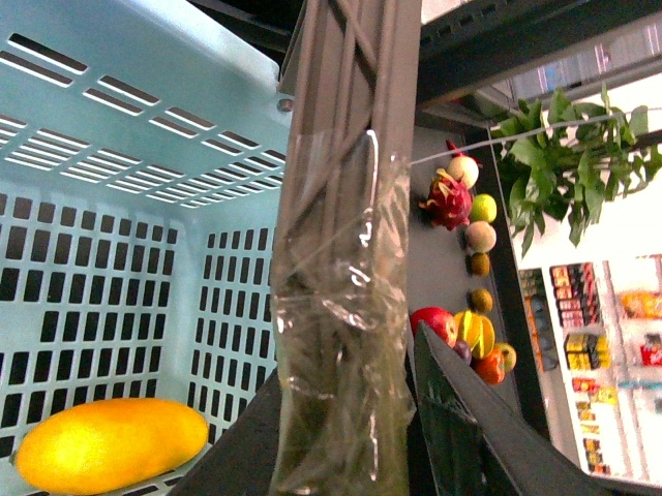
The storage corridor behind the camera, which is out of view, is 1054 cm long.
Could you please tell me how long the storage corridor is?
The storage corridor is 1054 cm long.
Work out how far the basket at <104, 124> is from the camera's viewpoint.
8.2 inches
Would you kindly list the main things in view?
A pale blue basket, a yellow-orange fruit, a taped gripper, assorted colourful fruit, green leaves and shelves of packaged goods.
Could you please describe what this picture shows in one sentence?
A gripper wrapped in shiny brownish tape reaches over a pale blue slotted basket holding a yellow-orange fruit, with more colourful fruit, green leaves and shelves of goods off to the right.
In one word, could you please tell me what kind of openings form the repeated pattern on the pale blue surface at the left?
Slots
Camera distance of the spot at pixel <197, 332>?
14.2 inches
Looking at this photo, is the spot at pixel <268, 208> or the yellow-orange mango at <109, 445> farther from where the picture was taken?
The spot at pixel <268, 208>
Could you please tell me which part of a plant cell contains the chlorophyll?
Chlorophyll is found in the chloroplasts.
